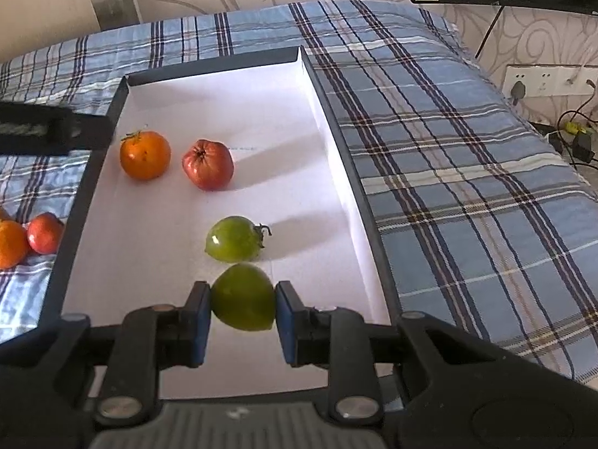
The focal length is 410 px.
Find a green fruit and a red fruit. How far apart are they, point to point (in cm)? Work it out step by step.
Green fruit: pixel (243, 295), depth ≈ 13.0 cm
Red fruit: pixel (207, 162), depth ≈ 26.2 cm
Offset in the image plane ≈ 5.8 cm
Depth offset = 26.2 − 13.0 = 13.2 cm
Straight-line distance = √(offset in the image plane² + depth offset²) = √(5.8² + 13.2²) = 14.4 cm
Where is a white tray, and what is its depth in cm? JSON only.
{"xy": [140, 253], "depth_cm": 25.6}
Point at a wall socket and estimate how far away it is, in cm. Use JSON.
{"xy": [543, 82], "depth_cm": 72.0}
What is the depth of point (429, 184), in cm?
26.1
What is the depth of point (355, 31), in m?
0.442
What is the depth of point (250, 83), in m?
0.366
